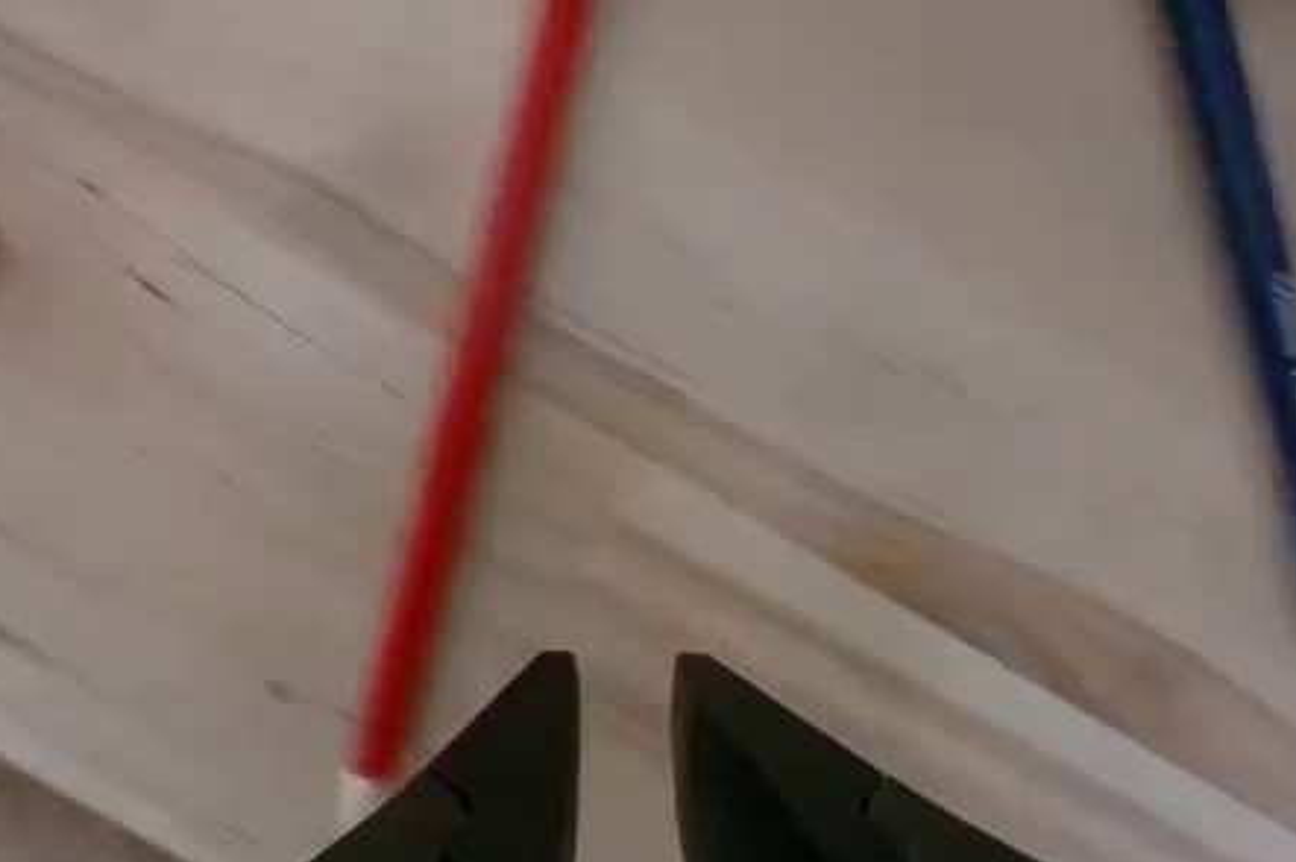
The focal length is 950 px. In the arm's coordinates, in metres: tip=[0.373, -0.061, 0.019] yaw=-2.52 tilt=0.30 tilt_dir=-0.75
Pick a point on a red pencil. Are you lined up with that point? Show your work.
Red pencil: pixel (470, 397)
Spot straight below the gripper: (634, 655)
Offset right in the image ≈ -0.023 m
Offset up in the image ≈ 0.037 m
Image right, in the arm's axes = (cos(yaw), sin(yaw)) = (cos(-2.52), sin(-2.52)) = (-0.813, -0.582)
Image up, in the arm's axes = (-sin(yaw), cos(yaw)) = (0.582, -0.813)
Move = offset right · image right + offset up · image up = -0.023 · (-0.813, -0.582) + 0.037 · (0.582, -0.813) = (0.040, -0.017) m
New position = tip + move = (0.373, -0.061) + (0.040, -0.017) = (0.413, -0.078) m
Distance to move = √(0.040² + (-0.017)²) = 0.043 m
Lined up (within 0.02 m)? 0.043 ≥ 0.02, so no
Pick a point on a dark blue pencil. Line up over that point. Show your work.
Dark blue pencil: pixel (1271, 309)
Spot straight below the gripper: (634, 655)
Offset right in the image ≈ 0.088 m
Offset up in the image ≈ 0.049 m
Image right, in the arm's axes = (cos(yaw), sin(yaw)) = (cos(-2.52), sin(-2.52)) = (-0.813, -0.582)
Image up, in the arm's axes = (-sin(yaw), cos(yaw)) = (0.582, -0.813)
Move = offset right · image right + offset up · image up = 0.088 · (-0.813, -0.582) + 0.049 · (0.582, -0.813) = (-0.043, -0.091) m
New position = tip + move = (0.373, -0.061) + (-0.043, -0.091) = (0.330, -0.152) m
Distance to move = √((-0.043)² + (-0.091)²) = 0.101 m
Lined up before the move (within 0.02 m)? 0.101 ≥ 0.02, so no
